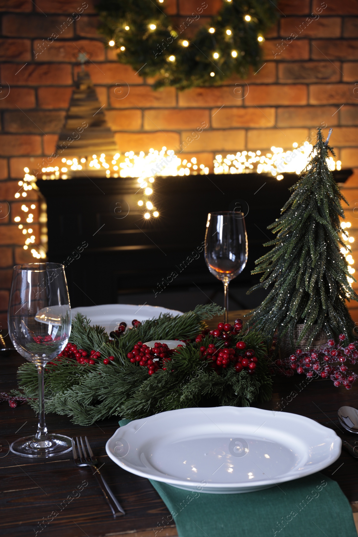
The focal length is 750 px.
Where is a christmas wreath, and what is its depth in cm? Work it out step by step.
Position in the image: (152, 369)
Endpoints: (19, 382), (266, 356)
Size in the image = sqrt((266 - 19)**2 + (382 - 356)**2) = 248 px
True size ~ 34.1 cm
Distance = focal length * true size / size in the image = 750 * 34.1 / 248 = 103.1 cm
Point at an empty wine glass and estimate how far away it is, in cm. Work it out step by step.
Position in the image: (39, 340)
Endpoints: (39, 262), (41, 456)
Size in the image = sqrt((41 - 39)**2 + (456 - 262)**2) = 194 px
True size ~ 23.6 cm
Distance = focal length * true size / size in the image = 750 * 23.6 / 194 = 91.2 cm
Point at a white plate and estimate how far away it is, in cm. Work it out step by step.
Position in the image: (223, 448)
Endpoints: (105, 448), (339, 448)
Size in the image = 339 - 105 = 234 px
True size ~ 27.8 cm
Distance = focal length * true size / size in the image = 750 * 27.8 / 234 = 89.1 cm
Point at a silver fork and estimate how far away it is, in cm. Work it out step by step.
Position in the image: (99, 476)
Endpoints: (73, 439), (121, 515)
Size in the image = sqrt((121 - 73)**2 + (515 - 439)**2) = 90 px
True size ~ 10.2 cm
Distance = focal length * true size / size in the image = 750 * 10.2 / 90 = 85.0 cm
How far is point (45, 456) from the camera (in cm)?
91.8
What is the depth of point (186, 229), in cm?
271.7
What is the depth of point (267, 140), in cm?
293.9
